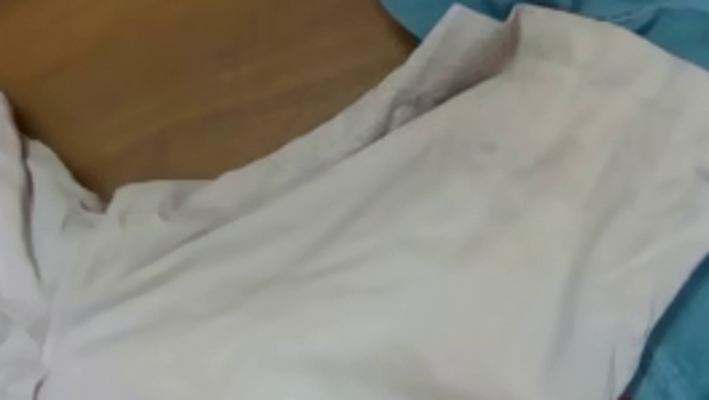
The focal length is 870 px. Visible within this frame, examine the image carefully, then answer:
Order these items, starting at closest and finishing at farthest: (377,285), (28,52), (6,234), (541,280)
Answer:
(541,280), (377,285), (6,234), (28,52)

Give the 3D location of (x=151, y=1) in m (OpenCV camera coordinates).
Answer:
(-0.138, -0.136, 0.587)

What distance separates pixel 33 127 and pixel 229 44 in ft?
0.459

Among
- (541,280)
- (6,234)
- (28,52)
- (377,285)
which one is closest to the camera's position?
(541,280)

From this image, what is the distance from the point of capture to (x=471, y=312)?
43.7 centimetres

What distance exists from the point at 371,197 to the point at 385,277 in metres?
0.043

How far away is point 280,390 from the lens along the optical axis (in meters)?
0.468

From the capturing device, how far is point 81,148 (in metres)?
0.554

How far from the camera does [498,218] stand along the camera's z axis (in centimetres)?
43.5

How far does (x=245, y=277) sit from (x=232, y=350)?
0.130 feet

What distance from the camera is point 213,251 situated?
19.54 inches

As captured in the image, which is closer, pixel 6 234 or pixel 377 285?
pixel 377 285

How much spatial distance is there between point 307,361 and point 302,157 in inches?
4.52

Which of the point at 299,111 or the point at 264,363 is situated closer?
the point at 264,363

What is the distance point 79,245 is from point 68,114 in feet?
0.318

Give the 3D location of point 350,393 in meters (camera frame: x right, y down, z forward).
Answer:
(-0.002, 0.099, 0.458)

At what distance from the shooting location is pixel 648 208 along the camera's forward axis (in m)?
0.403

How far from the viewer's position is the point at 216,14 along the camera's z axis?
56.9cm

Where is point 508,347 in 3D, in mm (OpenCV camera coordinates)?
(75, 71, 426)

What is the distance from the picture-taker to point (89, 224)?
0.524 meters

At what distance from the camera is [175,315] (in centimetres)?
49.6

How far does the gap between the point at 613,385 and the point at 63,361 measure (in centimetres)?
30.0

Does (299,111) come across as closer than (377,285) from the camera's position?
No
